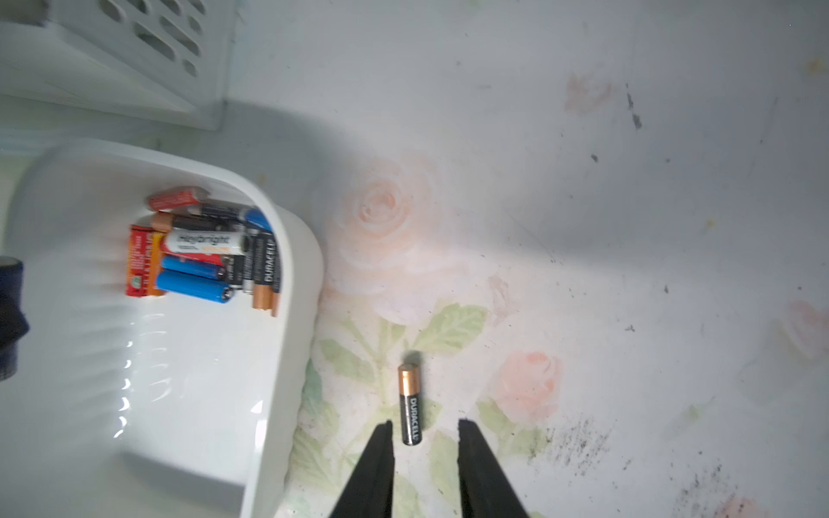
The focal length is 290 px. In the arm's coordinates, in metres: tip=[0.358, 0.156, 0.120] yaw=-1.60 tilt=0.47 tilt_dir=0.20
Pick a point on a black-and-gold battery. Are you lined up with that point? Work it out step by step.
Black-and-gold battery: pixel (407, 371)
Where the gripper would land: (434, 342)
Offset right in the image: about -0.017 m
Offset up in the image: about -0.015 m
Image right, in the arm's axes = (cos(yaw), sin(yaw)) = (cos(-1.60), sin(-1.60)) = (-0.029, -1.000)
Image up, in the arm's axes = (-sin(yaw), cos(yaw)) = (1.000, -0.029)
Move = offset right * image right + offset up * image up = -0.017 * (-0.029, -1.000) + (-0.015) * (1.000, -0.029) = (-0.015, 0.017) m
Goal = tip + move = (0.358, 0.156) + (-0.015, 0.017) = (0.343, 0.173) m
Distance to move = sqrt((-0.015)^2 + 0.017^2) = 0.023 m
Lined up (within 0.02 m)? 0.023 >= 0.02, so no
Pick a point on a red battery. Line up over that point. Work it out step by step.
Red battery: pixel (139, 232)
Where the gripper would land: (434, 342)
Offset right in the image: about -0.207 m
Offset up in the image: about 0.069 m
Image right, in the arm's axes = (cos(yaw), sin(yaw)) = (cos(-1.60), sin(-1.60)) = (-0.029, -1.000)
Image up, in the arm's axes = (-sin(yaw), cos(yaw)) = (1.000, -0.029)
Move = offset right * image right + offset up * image up = -0.207 * (-0.029, -1.000) + 0.069 * (1.000, -0.029) = (0.075, 0.205) m
Goal = tip + move = (0.358, 0.156) + (0.075, 0.205) = (0.433, 0.361) m
Distance to move = sqrt(0.075^2 + 0.205^2) = 0.218 m
Already lined up (within 0.02 m)? 0.218 >= 0.02, so no
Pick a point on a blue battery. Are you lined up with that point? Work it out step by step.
Blue battery: pixel (174, 281)
Where the gripper would land: (434, 342)
Offset right in the image: about -0.181 m
Offset up in the image: about 0.038 m
Image right, in the arm's axes = (cos(yaw), sin(yaw)) = (cos(-1.60), sin(-1.60)) = (-0.029, -1.000)
Image up, in the arm's axes = (-sin(yaw), cos(yaw)) = (1.000, -0.029)
Move = offset right * image right + offset up * image up = -0.181 * (-0.029, -1.000) + 0.038 * (1.000, -0.029) = (0.043, 0.180) m
Goal = tip + move = (0.358, 0.156) + (0.043, 0.180) = (0.401, 0.336) m
Distance to move = sqrt(0.043^2 + 0.180^2) = 0.185 m
Lined up (within 0.02 m)? 0.185 >= 0.02, so no
